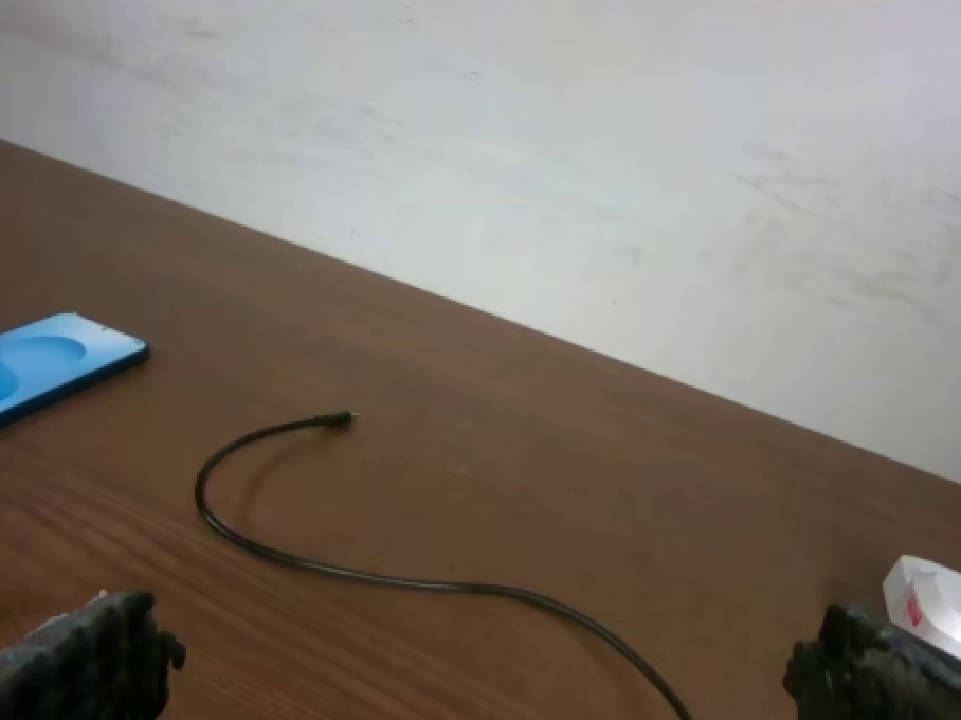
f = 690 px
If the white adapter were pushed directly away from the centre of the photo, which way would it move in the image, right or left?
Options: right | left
right
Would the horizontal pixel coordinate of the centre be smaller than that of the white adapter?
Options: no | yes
yes
